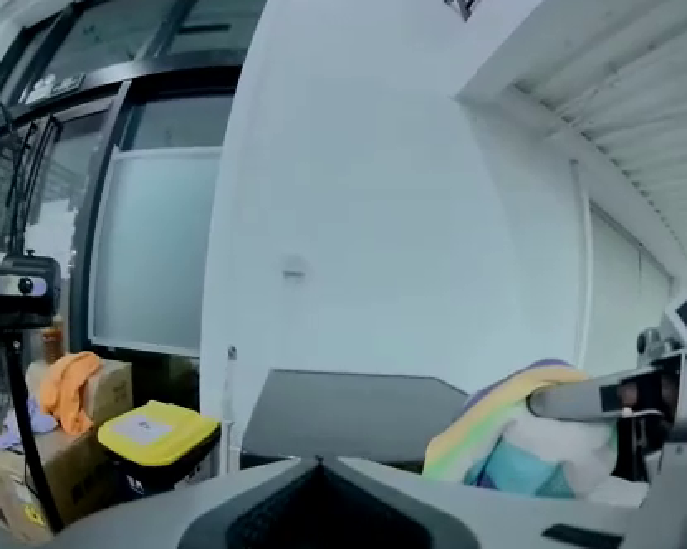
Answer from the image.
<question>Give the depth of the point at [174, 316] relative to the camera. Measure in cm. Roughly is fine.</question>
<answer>123 cm</answer>
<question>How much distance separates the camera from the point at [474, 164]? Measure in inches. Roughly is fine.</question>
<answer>52 in</answer>
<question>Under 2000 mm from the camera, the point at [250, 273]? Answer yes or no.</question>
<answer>Yes</answer>
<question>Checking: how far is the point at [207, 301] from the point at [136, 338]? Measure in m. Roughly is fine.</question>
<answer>0.74 m</answer>
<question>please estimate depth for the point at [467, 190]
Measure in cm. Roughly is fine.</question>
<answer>128 cm</answer>
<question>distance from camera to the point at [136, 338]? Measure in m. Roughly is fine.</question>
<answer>1.17 m</answer>
